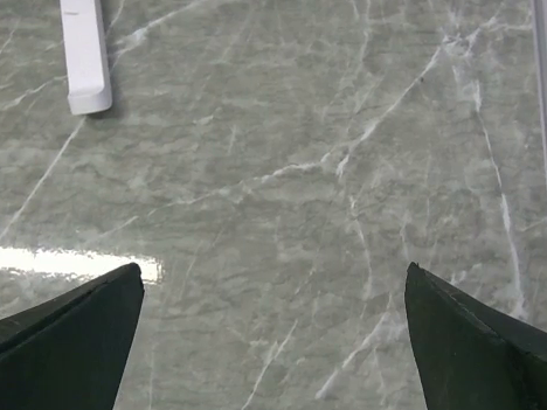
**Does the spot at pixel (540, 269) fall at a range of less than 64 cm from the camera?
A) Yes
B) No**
A

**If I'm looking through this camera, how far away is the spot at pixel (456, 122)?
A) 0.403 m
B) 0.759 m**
A

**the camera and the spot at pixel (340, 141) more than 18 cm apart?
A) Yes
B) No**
A

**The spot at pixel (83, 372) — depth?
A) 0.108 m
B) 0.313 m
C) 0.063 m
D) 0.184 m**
A

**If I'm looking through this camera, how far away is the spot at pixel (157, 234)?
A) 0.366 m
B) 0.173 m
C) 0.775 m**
A

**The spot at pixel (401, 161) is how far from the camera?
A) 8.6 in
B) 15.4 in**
B

